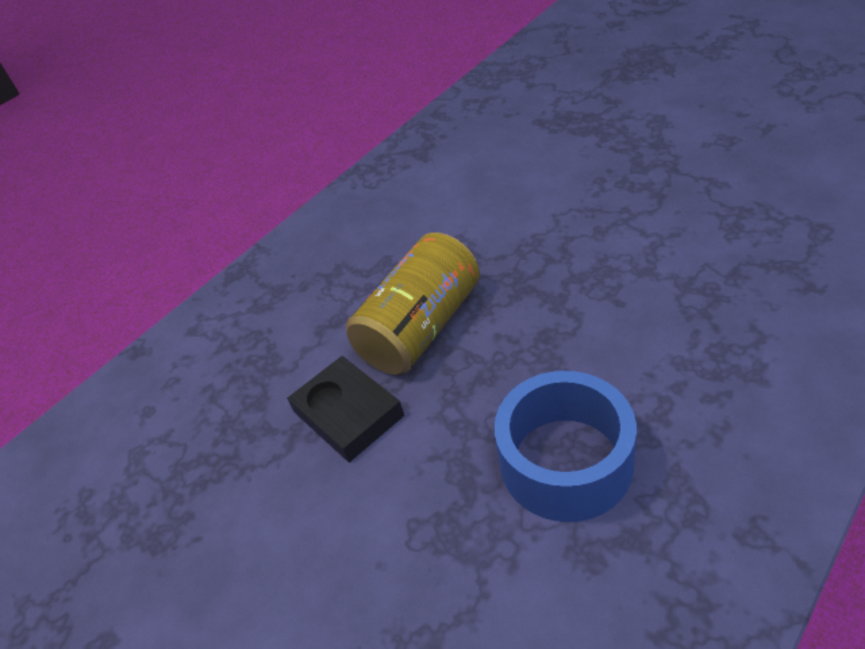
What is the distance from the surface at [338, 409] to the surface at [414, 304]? ~10.4 cm
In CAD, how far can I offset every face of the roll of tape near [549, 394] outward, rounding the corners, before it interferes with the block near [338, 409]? ~8.8 cm
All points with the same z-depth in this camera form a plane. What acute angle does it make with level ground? ~45°
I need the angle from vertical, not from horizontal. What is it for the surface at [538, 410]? ~0°
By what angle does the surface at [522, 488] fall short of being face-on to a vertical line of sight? ~90°
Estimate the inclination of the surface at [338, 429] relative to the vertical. ~90°
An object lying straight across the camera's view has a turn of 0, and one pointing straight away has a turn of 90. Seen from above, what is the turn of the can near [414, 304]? ~57°
